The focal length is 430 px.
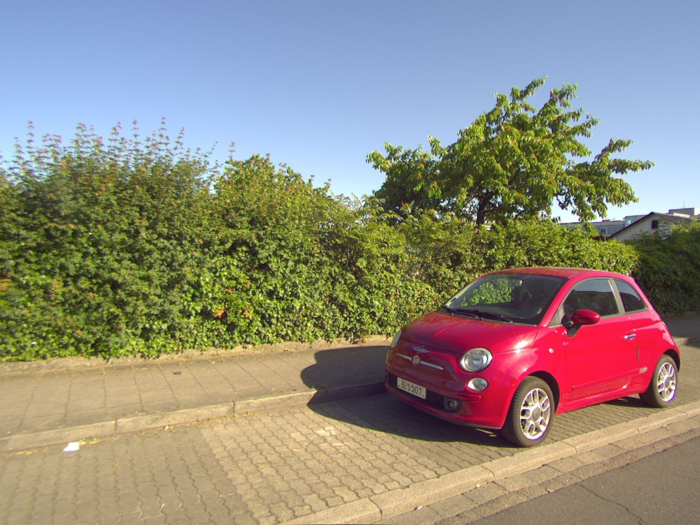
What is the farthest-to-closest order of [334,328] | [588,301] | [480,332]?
[334,328], [588,301], [480,332]

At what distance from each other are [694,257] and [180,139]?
1438cm

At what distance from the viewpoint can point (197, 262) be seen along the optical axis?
227 inches

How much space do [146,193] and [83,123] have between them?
3.54ft

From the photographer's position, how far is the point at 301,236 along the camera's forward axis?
6.51 meters

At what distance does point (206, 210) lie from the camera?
591 centimetres

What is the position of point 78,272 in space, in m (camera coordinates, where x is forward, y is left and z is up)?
(5.15, 3.26, -0.11)

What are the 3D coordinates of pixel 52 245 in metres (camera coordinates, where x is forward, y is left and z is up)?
(5.13, 3.56, 0.20)

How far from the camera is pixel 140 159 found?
5429 millimetres

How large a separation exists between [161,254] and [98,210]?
2.83 ft

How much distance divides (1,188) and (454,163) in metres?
7.60

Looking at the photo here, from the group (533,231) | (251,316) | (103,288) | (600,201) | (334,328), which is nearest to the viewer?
(103,288)

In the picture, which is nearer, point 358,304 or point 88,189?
point 88,189

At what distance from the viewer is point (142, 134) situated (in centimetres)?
576

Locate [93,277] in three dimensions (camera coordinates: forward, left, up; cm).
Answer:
(521, 312, -18)

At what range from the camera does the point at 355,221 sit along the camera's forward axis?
7210 mm

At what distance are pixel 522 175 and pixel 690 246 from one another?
7.02 m

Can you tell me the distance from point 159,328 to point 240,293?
44.0 inches

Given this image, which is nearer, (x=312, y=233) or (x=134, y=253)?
(x=134, y=253)

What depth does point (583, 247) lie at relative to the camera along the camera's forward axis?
984 cm

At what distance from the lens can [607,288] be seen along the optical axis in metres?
4.58

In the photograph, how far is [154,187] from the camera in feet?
18.4

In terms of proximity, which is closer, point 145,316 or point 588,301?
point 588,301
